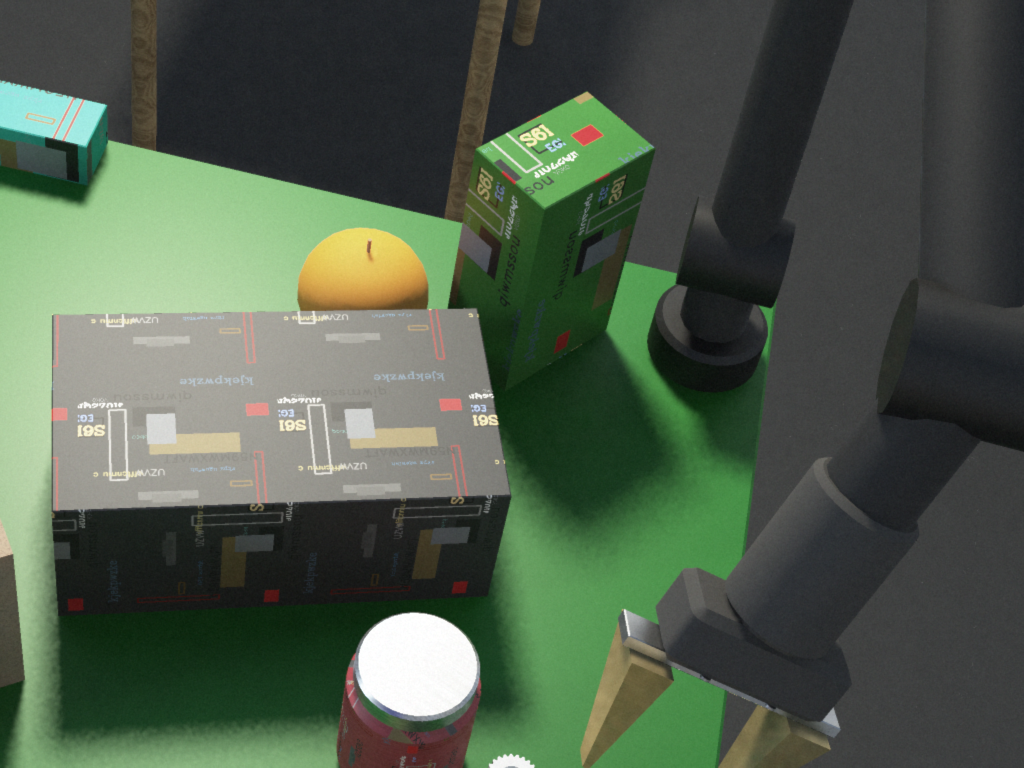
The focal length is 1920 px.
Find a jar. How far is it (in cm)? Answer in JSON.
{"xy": [409, 695], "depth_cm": 96.2}
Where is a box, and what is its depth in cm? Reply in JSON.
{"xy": [272, 459], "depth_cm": 103.7}
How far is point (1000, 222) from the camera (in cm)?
76.7
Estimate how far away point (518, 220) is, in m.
1.122
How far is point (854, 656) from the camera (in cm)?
195.5
